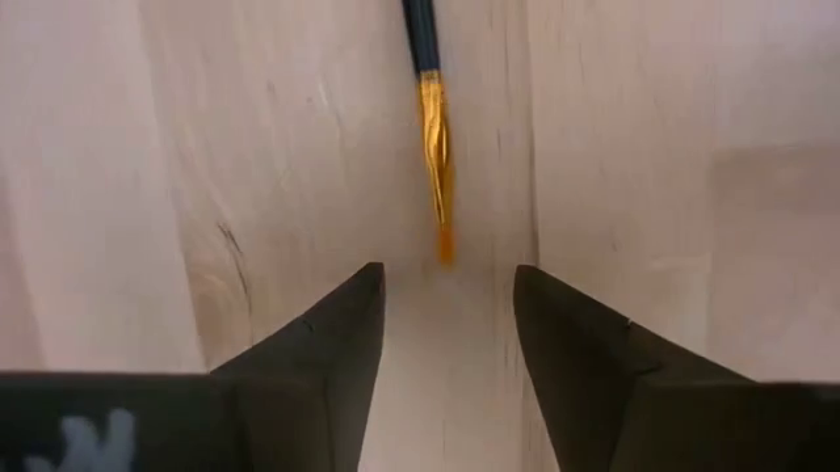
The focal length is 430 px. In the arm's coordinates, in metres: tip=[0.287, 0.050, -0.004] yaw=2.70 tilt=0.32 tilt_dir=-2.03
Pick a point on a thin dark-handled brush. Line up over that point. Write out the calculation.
Thin dark-handled brush: pixel (429, 87)
Where the gripper would land: (456, 305)
Gap right in the picture ≈ -0.007 m
Gap up in the picture ≈ 0.055 m
Picture right, in the arm's axes = (cos(yaw), sin(yaw)) = (cos(2.70), sin(2.70)) = (-0.904, 0.427)
Picture up, in the arm's axes = (-sin(yaw), cos(yaw)) = (-0.427, -0.904)
Move = gap right × picture right + gap up × picture up = -0.007 × (-0.904, 0.427) + 0.055 × (-0.427, -0.904) = (-0.017, -0.053) m
Goal = tip + move = (0.287, 0.050) + (-0.017, -0.053) = (0.270, -0.003) m
Length of the move = √((-0.017)² + (-0.053)²) = 0.056 m
Lined up to begin with (within 0.02 m)? 0.056 ≥ 0.02, so no
